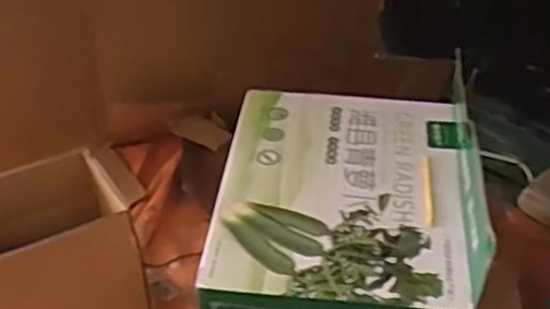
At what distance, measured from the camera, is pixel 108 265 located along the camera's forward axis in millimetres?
838

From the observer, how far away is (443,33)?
1.307 metres

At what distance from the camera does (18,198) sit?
89.5cm

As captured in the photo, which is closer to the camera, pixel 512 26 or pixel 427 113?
pixel 427 113

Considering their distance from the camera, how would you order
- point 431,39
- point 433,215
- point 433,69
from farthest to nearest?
point 431,39, point 433,69, point 433,215

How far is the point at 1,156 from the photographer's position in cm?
124.8

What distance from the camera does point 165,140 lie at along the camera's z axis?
1331 mm

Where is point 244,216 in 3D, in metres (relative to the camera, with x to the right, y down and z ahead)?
(-0.033, 0.069, 0.788)

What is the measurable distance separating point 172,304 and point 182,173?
0.861 ft

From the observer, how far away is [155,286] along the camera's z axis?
3.426 feet

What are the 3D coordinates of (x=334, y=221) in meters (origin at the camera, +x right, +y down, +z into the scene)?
(0.065, 0.073, 0.779)

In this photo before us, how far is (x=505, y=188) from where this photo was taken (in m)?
1.188

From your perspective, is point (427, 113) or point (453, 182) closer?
point (453, 182)

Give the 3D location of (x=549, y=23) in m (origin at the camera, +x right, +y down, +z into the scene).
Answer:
(0.471, -0.224, 1.256)

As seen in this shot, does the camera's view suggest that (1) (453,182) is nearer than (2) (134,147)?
Yes

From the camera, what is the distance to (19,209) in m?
0.902

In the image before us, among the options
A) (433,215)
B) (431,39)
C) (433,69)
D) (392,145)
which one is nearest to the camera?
(433,215)

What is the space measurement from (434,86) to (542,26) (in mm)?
232

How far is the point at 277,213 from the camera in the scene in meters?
0.795

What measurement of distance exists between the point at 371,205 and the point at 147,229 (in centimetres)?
46.5

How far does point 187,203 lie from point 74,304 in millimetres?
355

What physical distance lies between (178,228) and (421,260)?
51.9cm

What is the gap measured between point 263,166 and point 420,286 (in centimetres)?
24.7
